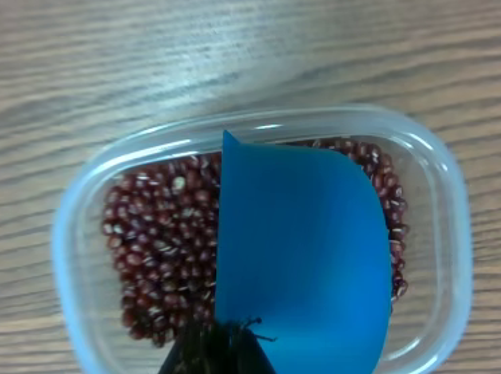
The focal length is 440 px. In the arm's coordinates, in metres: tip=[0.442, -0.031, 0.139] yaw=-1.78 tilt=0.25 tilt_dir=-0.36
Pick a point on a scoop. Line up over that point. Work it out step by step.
Scoop: pixel (302, 239)
Where the gripper would land: (221, 223)
Gap right in the image ~ 0.019 m
Gap up in the image ~ 0.019 m, ignoring height (the point only appears below the landing spot because of the viewpoint)
Image right, in the arm's axes = (cos(yaw), sin(yaw)) = (cos(-1.78), sin(-1.78)) = (-0.208, -0.978)
Image up, in the arm's axes = (-sin(yaw), cos(yaw)) = (0.978, -0.208)
Move = gap right * image right + gap up * image up = 0.019 * (-0.208, -0.978) + 0.019 * (0.978, -0.208) = (0.015, -0.023) m
New position = tip + move = (0.442, -0.031) + (0.015, -0.023) = (0.457, -0.054) m
Length of the move = sqrt(0.015**2 + (-0.023)**2) = 0.027 m
Lined up to begin with (within 0.02 m)? 0.027 >= 0.02, so no
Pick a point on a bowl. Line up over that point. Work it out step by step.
Bowl: pixel (400, 137)
Where the gripper would land: (221, 223)
Gap right in the image ~ 0.066 m
Gap up in the image ~ 0.042 m
Image right, in the arm's axes = (cos(yaw), sin(yaw)) = (cos(-1.78), sin(-1.78)) = (-0.208, -0.978)
Image up, in the arm's axes = (-sin(yaw), cos(yaw)) = (0.978, -0.208)
Move = gap right * image right + gap up * image up = 0.066 * (-0.208, -0.978) + 0.042 * (0.978, -0.208) = (0.027, -0.073) m
New position = tip + move = (0.442, -0.031) + (0.027, -0.073) = (0.469, -0.104) m
Length of the move = sqrt(0.027**2 + (-0.073)**2) = 0.078 m
Lined up to begin with (within 0.02 m)? 0.078 >= 0.02, so no
